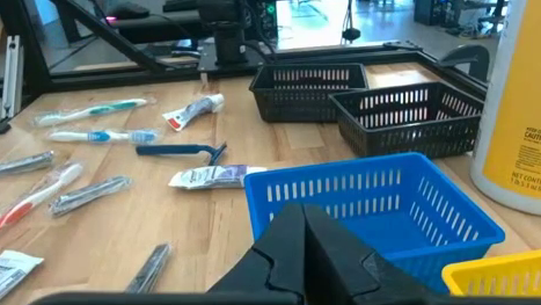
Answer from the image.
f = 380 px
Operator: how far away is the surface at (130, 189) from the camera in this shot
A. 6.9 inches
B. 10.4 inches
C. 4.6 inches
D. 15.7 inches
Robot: D
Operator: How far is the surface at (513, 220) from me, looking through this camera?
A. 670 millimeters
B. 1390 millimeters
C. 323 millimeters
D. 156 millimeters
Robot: C
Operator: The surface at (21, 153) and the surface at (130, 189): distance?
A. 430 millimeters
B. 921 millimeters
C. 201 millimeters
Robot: C
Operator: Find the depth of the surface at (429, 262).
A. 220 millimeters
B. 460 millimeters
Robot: A
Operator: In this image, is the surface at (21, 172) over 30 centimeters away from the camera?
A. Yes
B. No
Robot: A
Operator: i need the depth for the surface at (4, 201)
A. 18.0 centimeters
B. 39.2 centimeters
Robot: B
